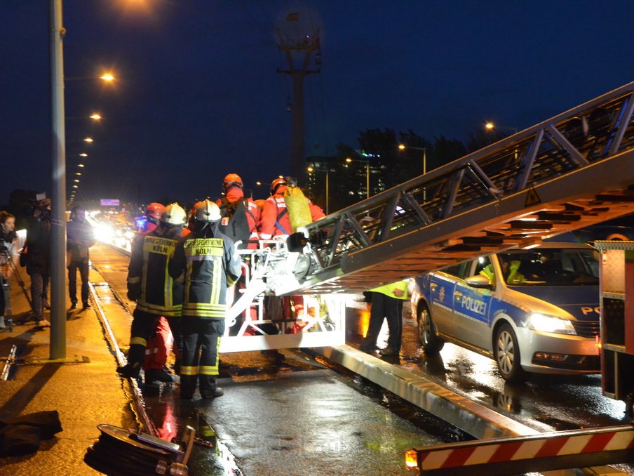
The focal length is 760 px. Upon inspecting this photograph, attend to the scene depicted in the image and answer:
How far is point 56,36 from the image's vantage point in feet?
29.7

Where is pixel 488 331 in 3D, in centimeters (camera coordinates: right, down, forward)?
(206, 112, 915)

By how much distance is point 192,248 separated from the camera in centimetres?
769

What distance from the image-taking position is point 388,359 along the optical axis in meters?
10.3

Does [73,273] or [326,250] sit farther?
[73,273]

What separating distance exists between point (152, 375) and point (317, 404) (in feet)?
6.45

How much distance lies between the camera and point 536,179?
6.28m

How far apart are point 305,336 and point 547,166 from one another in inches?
162

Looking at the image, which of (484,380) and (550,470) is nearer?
(550,470)

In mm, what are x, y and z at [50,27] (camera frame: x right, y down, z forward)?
(-3134, -2482, 8983)

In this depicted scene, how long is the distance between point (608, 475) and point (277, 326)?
17.3ft

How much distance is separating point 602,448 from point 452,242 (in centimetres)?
264

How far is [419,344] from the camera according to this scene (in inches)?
462

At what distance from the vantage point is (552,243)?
9775mm

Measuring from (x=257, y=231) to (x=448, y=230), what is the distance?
14.5 ft

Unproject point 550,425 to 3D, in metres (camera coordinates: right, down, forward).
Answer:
(2.18, 1.74, 7.08)

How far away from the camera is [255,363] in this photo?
10027 mm

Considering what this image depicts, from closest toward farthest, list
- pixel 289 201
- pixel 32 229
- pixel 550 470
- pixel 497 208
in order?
pixel 550 470 < pixel 497 208 < pixel 289 201 < pixel 32 229

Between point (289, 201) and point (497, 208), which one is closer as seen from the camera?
point (497, 208)

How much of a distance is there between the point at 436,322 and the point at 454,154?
62097 millimetres

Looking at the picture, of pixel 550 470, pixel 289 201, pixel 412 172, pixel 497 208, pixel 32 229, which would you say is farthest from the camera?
pixel 412 172

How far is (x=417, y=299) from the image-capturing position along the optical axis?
37.0 ft

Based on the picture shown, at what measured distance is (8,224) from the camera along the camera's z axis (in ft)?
37.9
